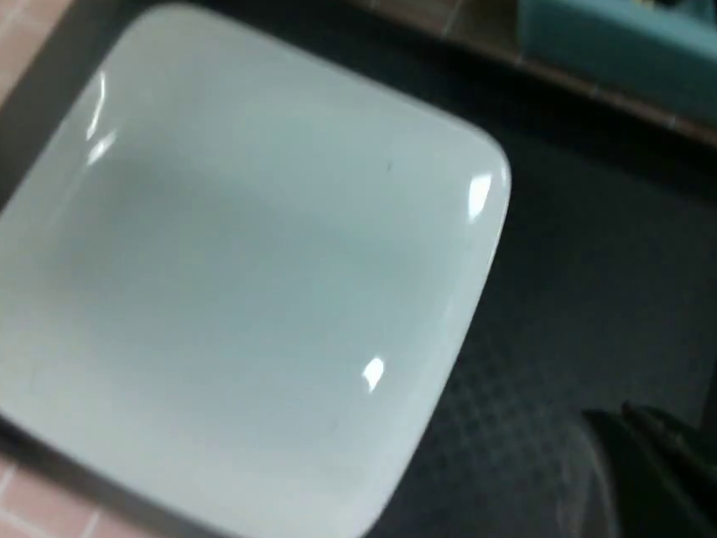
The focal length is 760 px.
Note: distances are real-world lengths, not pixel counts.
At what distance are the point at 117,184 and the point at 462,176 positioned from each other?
190 millimetres

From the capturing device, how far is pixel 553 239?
42.5 cm

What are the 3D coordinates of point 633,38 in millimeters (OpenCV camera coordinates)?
(140, -118, 393)

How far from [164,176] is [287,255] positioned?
8.3cm

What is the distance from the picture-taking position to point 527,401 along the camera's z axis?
15.34 inches

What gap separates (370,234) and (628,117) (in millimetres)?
171

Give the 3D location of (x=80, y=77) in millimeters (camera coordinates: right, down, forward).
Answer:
(-158, -108, 430)

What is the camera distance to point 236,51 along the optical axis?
442 millimetres

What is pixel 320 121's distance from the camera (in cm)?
43.3

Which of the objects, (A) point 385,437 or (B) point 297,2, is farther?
(B) point 297,2

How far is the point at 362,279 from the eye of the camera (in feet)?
1.324

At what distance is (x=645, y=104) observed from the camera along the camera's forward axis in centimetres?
45.6

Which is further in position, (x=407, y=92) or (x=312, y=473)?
(x=407, y=92)

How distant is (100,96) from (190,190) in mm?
77

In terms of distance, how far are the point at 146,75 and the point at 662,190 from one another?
30.3 centimetres

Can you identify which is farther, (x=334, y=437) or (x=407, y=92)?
(x=407, y=92)

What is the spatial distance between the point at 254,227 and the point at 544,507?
206 millimetres

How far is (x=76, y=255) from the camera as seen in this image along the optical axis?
401 millimetres

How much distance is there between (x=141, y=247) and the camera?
1.332ft

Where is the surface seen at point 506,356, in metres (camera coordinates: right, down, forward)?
(0.077, 0.045, 0.397)

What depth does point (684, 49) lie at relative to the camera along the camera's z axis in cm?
37.5
